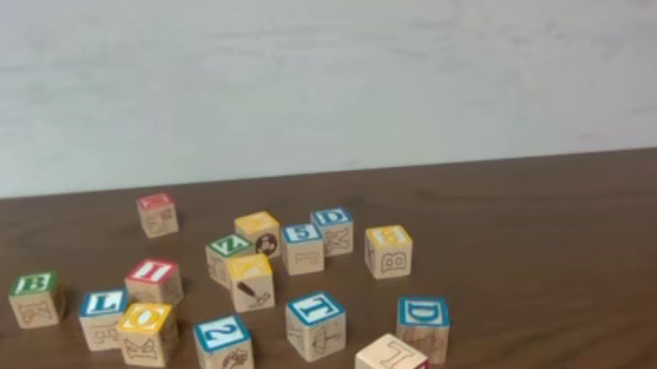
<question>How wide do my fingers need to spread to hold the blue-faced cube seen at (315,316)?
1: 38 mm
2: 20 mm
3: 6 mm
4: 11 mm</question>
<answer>1: 38 mm</answer>
